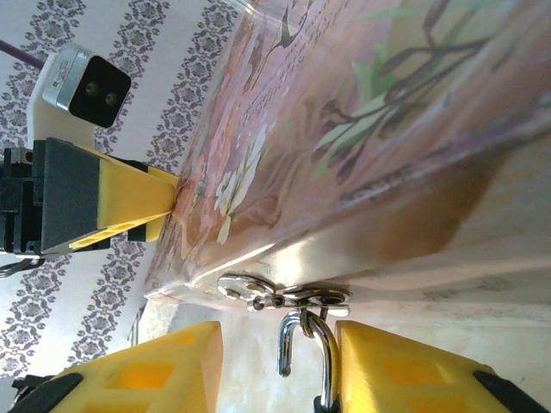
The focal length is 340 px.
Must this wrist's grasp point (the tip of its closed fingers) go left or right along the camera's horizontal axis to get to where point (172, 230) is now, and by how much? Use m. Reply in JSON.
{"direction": "left", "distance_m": 0.050}

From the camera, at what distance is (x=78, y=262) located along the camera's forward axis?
2.312ft

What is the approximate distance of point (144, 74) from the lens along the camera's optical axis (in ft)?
2.30

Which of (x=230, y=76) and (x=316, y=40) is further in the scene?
(x=230, y=76)

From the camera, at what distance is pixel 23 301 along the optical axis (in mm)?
668

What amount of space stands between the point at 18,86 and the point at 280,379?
727 mm

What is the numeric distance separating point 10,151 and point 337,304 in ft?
0.66

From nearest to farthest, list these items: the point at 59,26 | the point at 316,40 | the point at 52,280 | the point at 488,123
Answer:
1. the point at 488,123
2. the point at 316,40
3. the point at 59,26
4. the point at 52,280

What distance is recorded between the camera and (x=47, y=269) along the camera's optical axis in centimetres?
68.3

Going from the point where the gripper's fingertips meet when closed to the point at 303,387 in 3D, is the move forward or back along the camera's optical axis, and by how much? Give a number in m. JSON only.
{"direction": "forward", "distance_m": 0.077}

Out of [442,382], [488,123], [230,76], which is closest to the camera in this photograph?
[488,123]

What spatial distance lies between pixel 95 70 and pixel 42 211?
0.10 m

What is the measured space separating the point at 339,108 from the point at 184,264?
0.08 meters

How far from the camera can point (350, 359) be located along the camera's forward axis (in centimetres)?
7.6

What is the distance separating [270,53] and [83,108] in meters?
0.16

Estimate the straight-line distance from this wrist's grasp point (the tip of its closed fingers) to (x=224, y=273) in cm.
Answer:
2.4

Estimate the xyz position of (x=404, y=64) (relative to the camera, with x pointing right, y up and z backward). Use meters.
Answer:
(0.019, 0.021, -0.050)

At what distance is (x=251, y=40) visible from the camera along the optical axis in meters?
0.15

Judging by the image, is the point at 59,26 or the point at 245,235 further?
the point at 59,26

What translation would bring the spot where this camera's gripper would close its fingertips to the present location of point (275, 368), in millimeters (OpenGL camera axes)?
(0, -58, -104)

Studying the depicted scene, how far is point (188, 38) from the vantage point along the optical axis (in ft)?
2.37

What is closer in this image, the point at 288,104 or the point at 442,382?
the point at 442,382

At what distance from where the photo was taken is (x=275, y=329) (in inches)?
8.40

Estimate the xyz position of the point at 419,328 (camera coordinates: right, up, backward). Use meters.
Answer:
(0.053, -0.044, -0.124)

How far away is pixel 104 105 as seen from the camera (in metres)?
0.23

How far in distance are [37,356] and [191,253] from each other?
79.4cm

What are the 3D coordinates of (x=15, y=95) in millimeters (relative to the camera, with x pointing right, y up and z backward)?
(-486, 213, -625)
